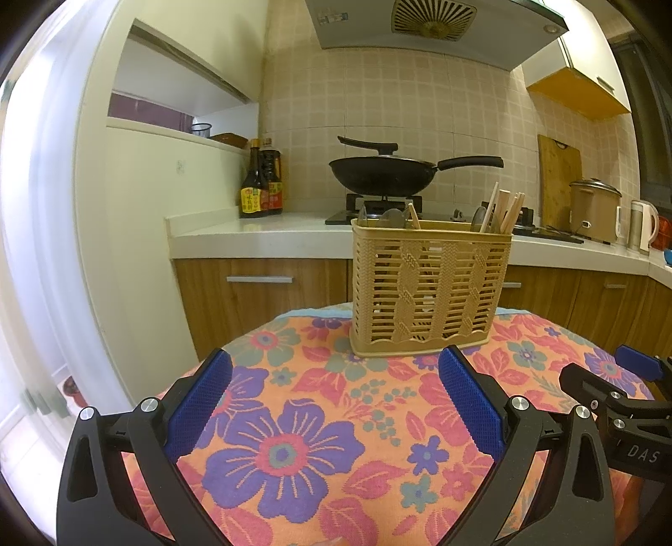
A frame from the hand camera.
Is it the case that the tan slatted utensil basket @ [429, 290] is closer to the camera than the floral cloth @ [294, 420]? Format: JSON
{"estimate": false}
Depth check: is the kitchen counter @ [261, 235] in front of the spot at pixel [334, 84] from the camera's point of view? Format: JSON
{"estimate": true}
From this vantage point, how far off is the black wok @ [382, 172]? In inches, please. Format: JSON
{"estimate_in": 23.6}
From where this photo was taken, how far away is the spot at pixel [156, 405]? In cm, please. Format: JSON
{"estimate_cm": 6.0}
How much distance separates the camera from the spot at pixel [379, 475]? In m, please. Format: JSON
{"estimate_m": 0.144}
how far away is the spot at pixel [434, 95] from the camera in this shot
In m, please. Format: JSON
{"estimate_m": 0.819}
